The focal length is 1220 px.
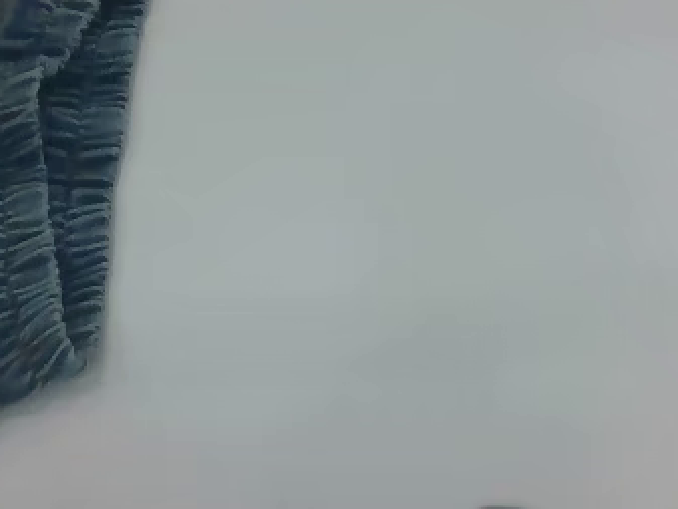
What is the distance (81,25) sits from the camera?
53.5 cm

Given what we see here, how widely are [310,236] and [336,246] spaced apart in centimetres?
1.2

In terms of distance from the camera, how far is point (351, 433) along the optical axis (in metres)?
0.44

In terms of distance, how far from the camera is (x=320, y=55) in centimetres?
53.1

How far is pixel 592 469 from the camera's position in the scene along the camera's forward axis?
0.43 metres

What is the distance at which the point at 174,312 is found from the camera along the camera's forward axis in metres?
0.47

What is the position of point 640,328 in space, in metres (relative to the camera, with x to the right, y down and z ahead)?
(0.111, 0.027, 0.454)

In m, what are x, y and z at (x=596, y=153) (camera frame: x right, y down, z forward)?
(0.104, -0.041, 0.496)

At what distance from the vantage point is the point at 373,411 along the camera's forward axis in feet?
1.45

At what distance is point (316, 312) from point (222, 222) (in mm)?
58

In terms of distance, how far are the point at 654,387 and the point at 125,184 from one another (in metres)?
0.22

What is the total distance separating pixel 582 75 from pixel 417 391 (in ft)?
0.53

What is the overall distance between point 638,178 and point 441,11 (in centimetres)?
11.8

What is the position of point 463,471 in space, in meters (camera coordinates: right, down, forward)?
(0.043, 0.076, 0.428)

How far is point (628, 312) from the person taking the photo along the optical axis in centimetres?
45.7

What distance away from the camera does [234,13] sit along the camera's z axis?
54.7 centimetres

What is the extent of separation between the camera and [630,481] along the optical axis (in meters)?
0.42

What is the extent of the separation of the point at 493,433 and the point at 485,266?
0.07 meters
